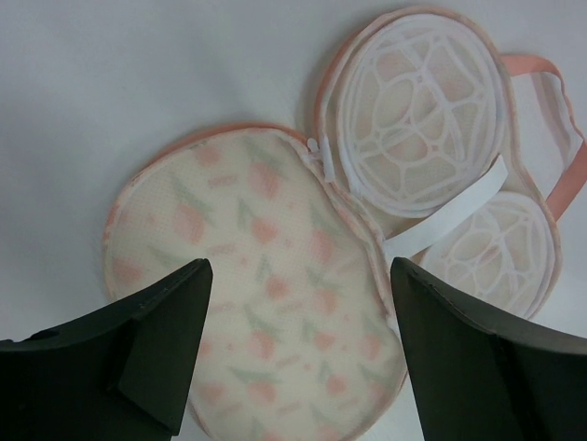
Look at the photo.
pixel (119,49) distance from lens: 9.0 in.
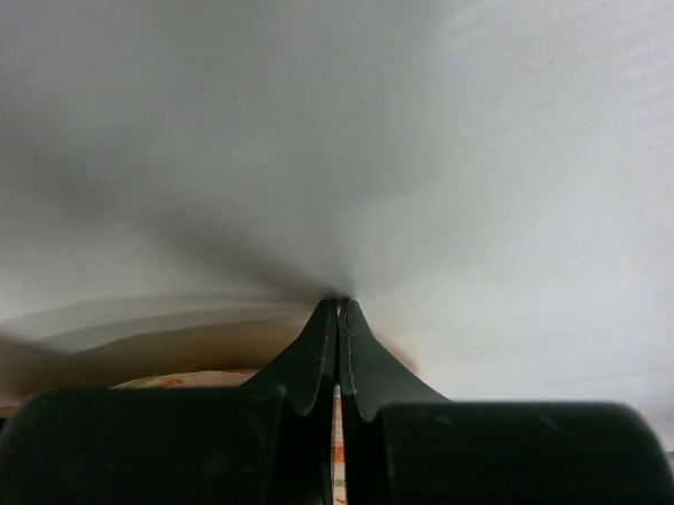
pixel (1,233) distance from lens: 4.3 in.
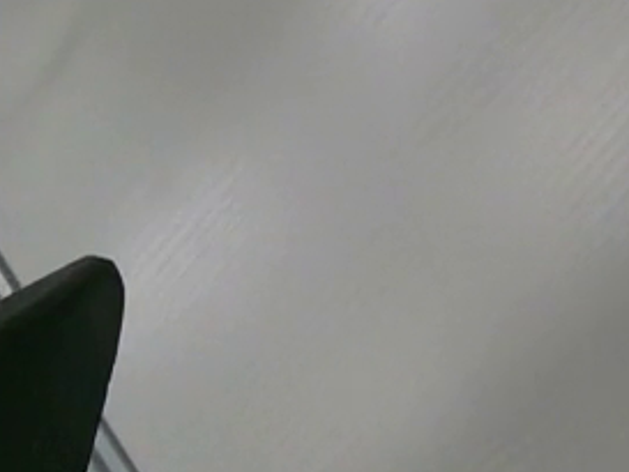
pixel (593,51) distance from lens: 9.5 in.
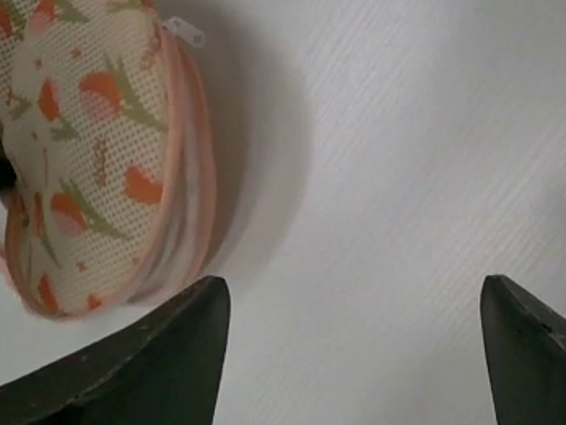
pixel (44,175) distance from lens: 14.1 in.
